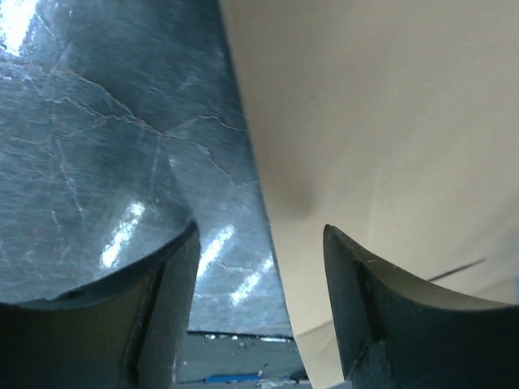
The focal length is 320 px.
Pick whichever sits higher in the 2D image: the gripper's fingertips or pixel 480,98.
In the 2D image, pixel 480,98 appears higher than the gripper's fingertips.
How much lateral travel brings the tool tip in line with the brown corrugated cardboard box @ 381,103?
Looks like 2.1 in to the right.
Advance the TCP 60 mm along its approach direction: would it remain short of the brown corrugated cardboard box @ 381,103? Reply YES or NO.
NO
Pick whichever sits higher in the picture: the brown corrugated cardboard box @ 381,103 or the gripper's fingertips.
The brown corrugated cardboard box @ 381,103 is higher in the picture.
